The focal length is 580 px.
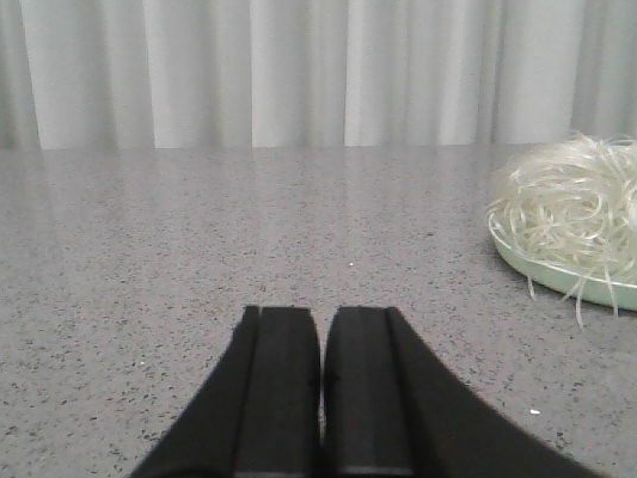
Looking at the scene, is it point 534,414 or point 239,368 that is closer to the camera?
point 239,368

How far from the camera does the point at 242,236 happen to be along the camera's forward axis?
0.477 m

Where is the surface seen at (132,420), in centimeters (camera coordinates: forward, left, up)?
(26.7, 8.3, -8.0)

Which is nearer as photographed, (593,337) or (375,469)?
(375,469)

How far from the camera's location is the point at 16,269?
423 millimetres

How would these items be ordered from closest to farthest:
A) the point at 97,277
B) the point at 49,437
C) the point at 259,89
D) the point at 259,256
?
1. the point at 49,437
2. the point at 97,277
3. the point at 259,256
4. the point at 259,89

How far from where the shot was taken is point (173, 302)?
0.370 metres

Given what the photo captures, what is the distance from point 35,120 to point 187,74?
8.35 inches

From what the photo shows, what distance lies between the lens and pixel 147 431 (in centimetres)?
25.9

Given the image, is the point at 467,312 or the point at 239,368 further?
the point at 467,312

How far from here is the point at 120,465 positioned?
0.792 ft

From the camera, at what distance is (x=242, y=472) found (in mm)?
72

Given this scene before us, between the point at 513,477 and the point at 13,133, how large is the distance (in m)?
0.878

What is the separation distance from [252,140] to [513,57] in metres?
0.366

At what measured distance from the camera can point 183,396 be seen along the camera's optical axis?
28.2 centimetres

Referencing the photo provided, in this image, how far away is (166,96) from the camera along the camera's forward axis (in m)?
0.767

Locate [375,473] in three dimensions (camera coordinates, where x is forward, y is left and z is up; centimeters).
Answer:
(7.5, -0.7, -2.9)

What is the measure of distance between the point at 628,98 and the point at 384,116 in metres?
0.330

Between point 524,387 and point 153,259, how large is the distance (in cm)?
27.2

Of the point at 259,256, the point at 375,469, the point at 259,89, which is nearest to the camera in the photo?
the point at 375,469

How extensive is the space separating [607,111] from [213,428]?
0.852 meters

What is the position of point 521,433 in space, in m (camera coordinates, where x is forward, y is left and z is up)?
(0.073, -0.025, -0.023)

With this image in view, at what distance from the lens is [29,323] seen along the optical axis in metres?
0.350
